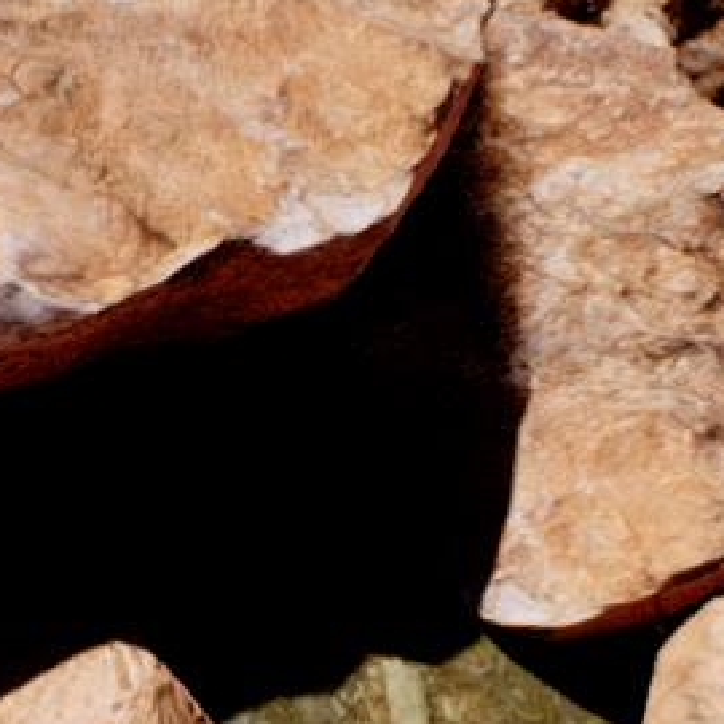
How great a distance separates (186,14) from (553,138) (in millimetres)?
20693

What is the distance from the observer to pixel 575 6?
164 ft

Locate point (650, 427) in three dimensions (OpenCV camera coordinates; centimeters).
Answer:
(866, 216, 2913)

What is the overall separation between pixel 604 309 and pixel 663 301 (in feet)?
8.77

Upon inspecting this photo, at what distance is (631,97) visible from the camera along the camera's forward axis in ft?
135

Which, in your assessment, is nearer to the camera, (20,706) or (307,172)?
(20,706)

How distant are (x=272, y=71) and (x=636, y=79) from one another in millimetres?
23343

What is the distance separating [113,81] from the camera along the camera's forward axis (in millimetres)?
21668

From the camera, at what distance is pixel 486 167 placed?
39.3m

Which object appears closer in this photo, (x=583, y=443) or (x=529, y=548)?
(x=529, y=548)

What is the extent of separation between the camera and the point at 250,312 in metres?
22.8

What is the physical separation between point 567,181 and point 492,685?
2221cm

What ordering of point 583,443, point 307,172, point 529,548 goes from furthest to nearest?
point 583,443, point 529,548, point 307,172

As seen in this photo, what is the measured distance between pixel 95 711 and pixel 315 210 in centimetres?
1225

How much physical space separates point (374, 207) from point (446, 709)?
13174mm

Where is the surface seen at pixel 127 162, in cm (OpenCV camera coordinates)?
(-561, -467, 1971)

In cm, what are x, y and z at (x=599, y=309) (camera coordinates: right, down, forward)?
(811, -178, 3329)

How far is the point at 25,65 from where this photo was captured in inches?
821

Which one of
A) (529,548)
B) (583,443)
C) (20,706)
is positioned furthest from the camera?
(583,443)

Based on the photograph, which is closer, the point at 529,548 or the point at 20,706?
the point at 20,706

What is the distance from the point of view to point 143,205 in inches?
730

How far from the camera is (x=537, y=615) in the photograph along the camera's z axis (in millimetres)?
25616

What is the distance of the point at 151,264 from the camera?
17644 millimetres
